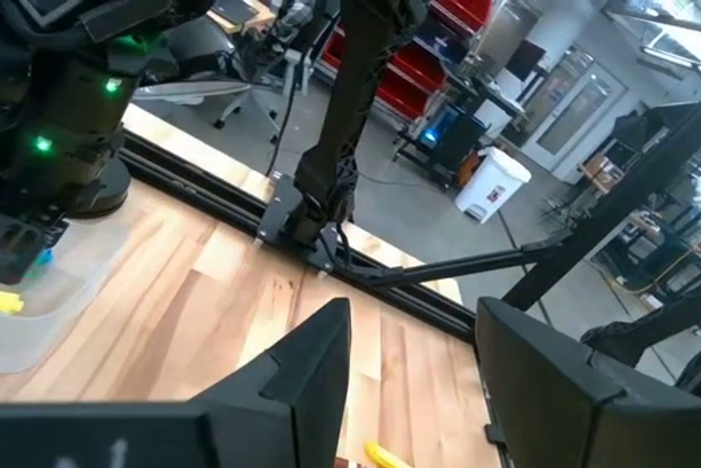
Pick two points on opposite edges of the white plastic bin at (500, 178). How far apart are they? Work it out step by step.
Physical span ≈ 63.8 cm
Opposite edges: (472, 214), (510, 156)
Apparent span = sqrt((510 - 472)^2 + (214 - 156)^2) = 69 px
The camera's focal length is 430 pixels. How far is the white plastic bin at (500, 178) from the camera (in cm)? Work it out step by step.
Distance = focal length * physical span / apparent span = 430 * 63.8 / 69 = 397.6 cm
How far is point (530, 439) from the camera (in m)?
0.078
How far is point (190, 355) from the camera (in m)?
0.442
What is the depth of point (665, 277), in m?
5.058
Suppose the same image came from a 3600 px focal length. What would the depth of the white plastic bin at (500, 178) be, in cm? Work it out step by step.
Distance = focal length * physical span / apparent span = 3600 * 63.8 / 69 = 3328.7 cm
